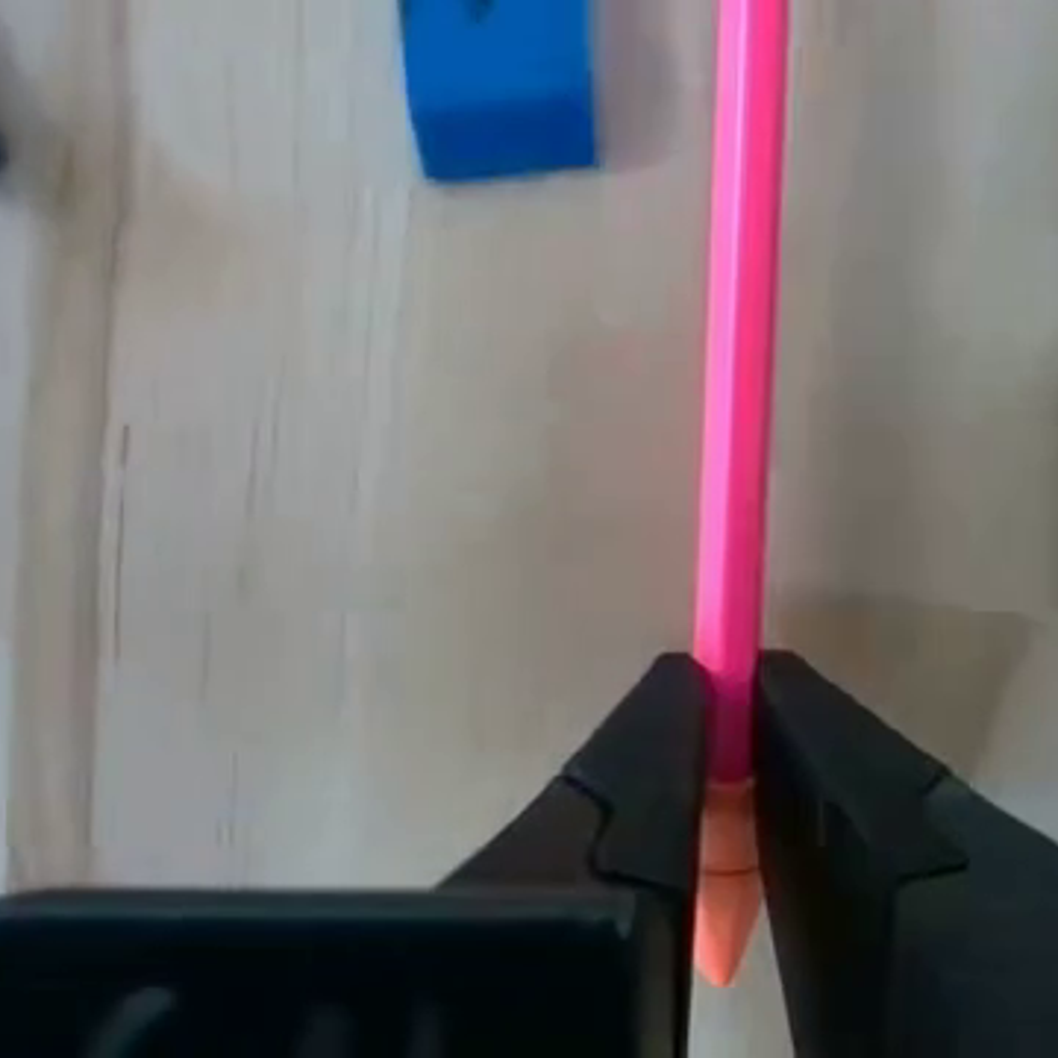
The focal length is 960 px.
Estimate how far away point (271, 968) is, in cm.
3.5
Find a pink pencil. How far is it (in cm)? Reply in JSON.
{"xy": [747, 107], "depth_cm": 9.8}
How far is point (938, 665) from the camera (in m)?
0.12
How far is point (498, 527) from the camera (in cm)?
11.7
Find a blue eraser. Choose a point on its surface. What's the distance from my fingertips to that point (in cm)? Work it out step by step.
Where the fingertips would meet: pixel (735, 705), depth ≈ 11.0 cm
Blue eraser: pixel (501, 54), depth ≈ 10.7 cm
Ahead = object depth − fingertip depth = 10.7 − 11.0 = -0.3 cm
Right of the fingertips ≈ -2.7 cm
Down from the fingertips ≈ -7.4 cm
Straight-line distance = √(ahead² + right² + down²) = √((-0.3)² + (-2.7)² + (-7.4)²) = 7.9 cm
